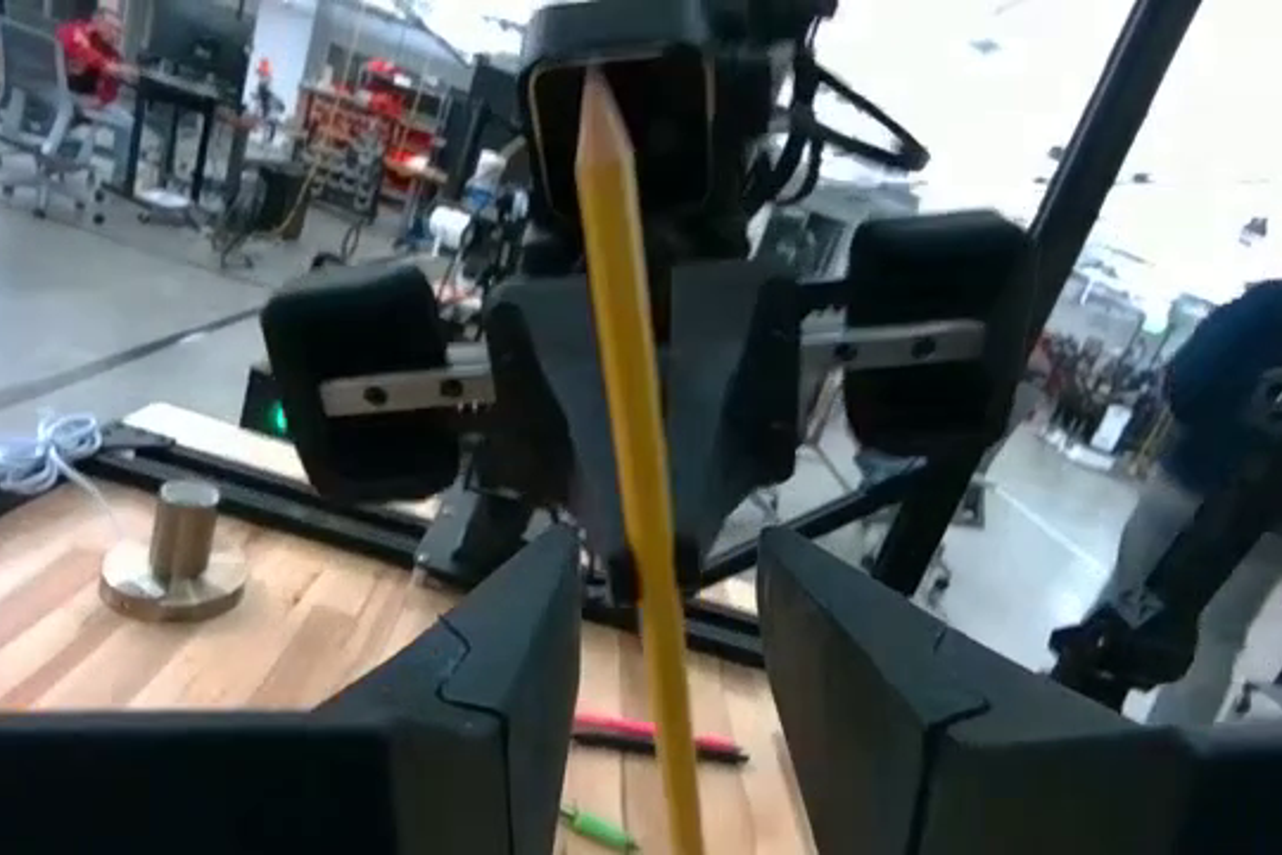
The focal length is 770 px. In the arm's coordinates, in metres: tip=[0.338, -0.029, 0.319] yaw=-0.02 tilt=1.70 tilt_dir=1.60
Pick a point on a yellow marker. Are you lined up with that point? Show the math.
Yellow marker: pixel (601, 165)
Spot straight below the gripper: below the image
Gap right in the image ~ -0.028 m
Gap up in the image ~ 0.006 m
Image right, in the arm's axes = (cos(yaw), sin(yaw)) = (cos(-0.02), sin(-0.02)) = (1.000, -0.020)
Image up, in the arm's axes = (-sin(yaw), cos(yaw)) = (0.020, 1.000)
Move = gap right * image right + gap up * image up = -0.028 * (1.000, -0.020) + 0.006 * (0.020, 1.000) = (-0.028, 0.007) m
New position = tip + move = (0.338, -0.029) + (-0.028, 0.007) = (0.310, -0.022) m
Distance to move = sqrt((-0.028)**2 + 0.007**2) = 0.029 m
Lined up (within 0.02 m)? 0.029 >= 0.02, so no
